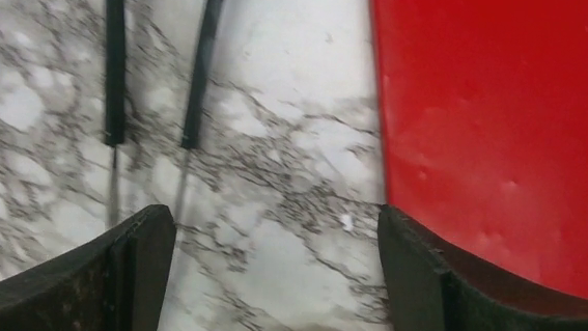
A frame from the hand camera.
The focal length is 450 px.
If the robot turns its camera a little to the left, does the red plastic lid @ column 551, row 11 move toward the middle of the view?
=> no
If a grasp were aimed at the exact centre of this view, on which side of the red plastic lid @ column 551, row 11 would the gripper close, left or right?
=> left
